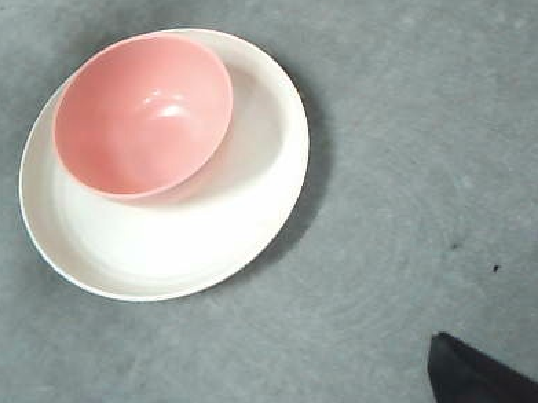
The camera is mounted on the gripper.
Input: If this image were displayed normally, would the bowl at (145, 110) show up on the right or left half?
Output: left
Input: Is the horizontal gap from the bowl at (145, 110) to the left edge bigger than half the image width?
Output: no
